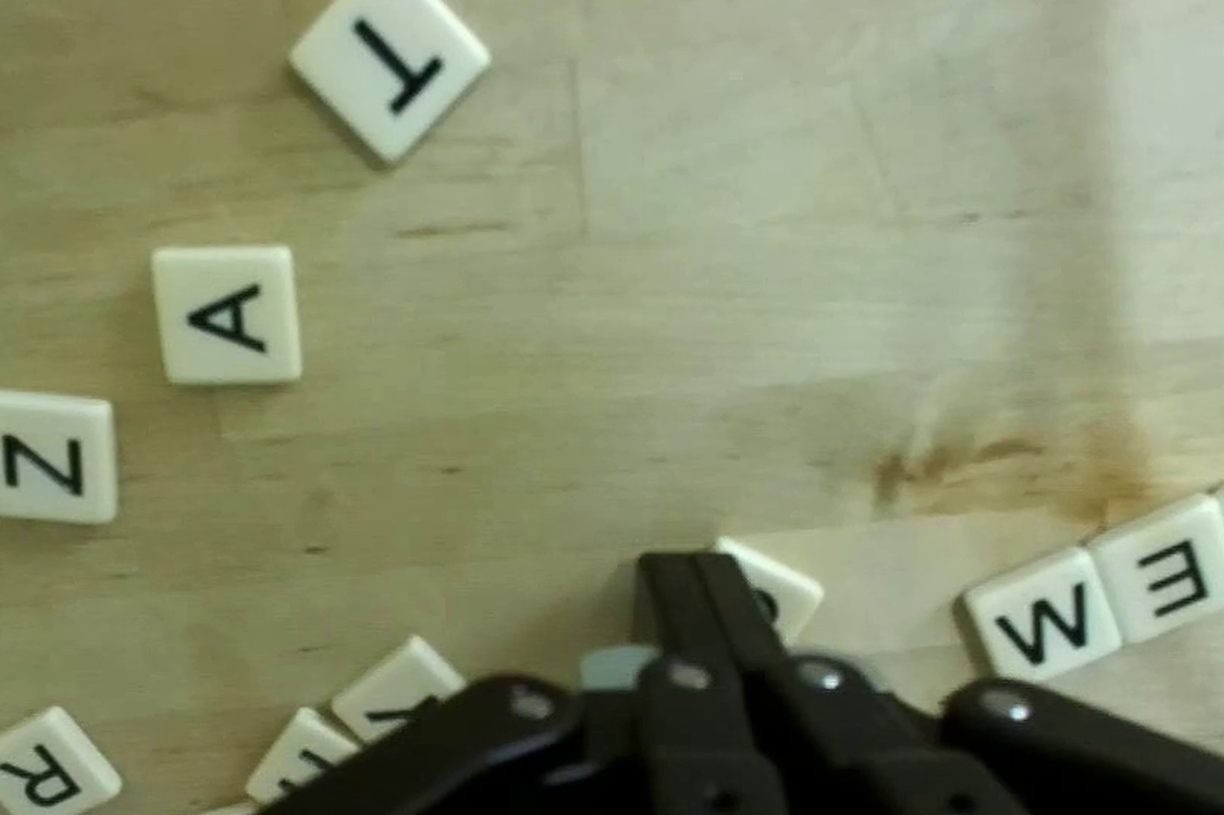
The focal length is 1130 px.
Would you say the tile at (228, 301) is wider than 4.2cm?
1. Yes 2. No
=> 2
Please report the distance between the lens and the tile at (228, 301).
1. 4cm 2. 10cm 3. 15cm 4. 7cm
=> 3
